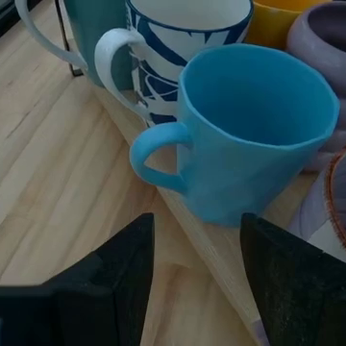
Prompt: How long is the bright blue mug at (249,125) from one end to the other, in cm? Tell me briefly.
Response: I'd put the bright blue mug at (249,125) at 11.7 cm.

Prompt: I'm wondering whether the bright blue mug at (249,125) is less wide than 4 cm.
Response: no

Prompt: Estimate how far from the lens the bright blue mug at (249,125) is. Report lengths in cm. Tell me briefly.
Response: Looks like 22.4 cm.

